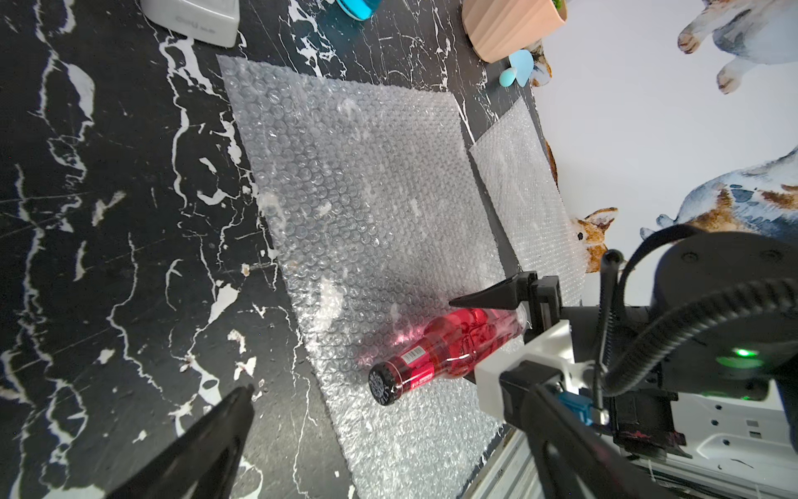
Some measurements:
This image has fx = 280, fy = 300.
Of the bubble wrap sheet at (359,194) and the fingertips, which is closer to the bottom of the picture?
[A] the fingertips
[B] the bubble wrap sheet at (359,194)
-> A
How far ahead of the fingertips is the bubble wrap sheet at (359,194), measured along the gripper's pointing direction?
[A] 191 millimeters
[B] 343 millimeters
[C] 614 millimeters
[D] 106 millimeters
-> A
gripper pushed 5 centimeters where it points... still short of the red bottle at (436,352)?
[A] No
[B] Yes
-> B
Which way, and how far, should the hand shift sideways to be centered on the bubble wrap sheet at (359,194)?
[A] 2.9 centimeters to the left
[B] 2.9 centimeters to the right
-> A
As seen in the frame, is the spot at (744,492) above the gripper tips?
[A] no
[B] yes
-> A
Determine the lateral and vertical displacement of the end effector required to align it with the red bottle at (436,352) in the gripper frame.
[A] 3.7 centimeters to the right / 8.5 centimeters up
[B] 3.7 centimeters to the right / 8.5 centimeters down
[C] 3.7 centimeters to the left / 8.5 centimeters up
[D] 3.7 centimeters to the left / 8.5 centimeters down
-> B
